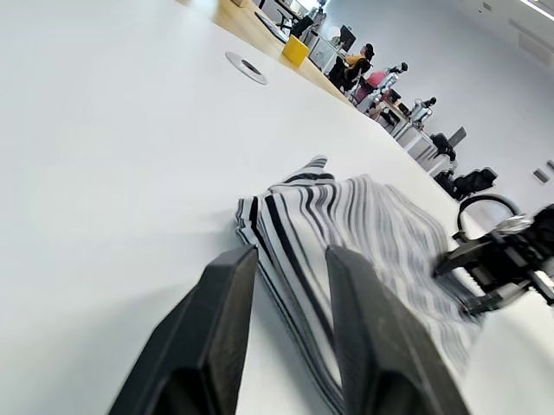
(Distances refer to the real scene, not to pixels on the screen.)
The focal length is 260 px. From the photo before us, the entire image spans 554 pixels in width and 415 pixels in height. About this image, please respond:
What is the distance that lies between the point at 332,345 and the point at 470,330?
0.660ft

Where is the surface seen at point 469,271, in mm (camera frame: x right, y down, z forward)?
(185, 46, 260)

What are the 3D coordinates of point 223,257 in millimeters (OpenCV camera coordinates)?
(-19, 10, 84)

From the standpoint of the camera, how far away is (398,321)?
0.062 metres

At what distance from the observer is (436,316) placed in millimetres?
214

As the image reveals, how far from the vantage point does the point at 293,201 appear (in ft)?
0.448

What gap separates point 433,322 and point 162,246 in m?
0.201

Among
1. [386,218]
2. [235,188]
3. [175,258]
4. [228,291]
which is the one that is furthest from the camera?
[386,218]

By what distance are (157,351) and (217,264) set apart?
27 millimetres

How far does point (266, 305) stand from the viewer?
12.8 cm

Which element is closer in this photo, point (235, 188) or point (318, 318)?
point (318, 318)

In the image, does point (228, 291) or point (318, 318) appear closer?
point (228, 291)

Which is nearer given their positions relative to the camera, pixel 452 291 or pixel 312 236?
pixel 312 236

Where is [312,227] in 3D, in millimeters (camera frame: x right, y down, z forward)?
(16, 1, 136)

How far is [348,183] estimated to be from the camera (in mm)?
217

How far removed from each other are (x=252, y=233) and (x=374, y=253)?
117 millimetres

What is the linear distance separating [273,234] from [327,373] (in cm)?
6.4

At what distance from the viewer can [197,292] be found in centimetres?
6.7

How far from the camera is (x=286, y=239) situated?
0.409 feet

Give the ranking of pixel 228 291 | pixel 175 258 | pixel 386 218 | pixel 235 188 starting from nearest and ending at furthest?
pixel 228 291, pixel 175 258, pixel 235 188, pixel 386 218

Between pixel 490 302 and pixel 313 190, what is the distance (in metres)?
0.175

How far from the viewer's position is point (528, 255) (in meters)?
0.222

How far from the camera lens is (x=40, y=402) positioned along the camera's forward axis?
63mm
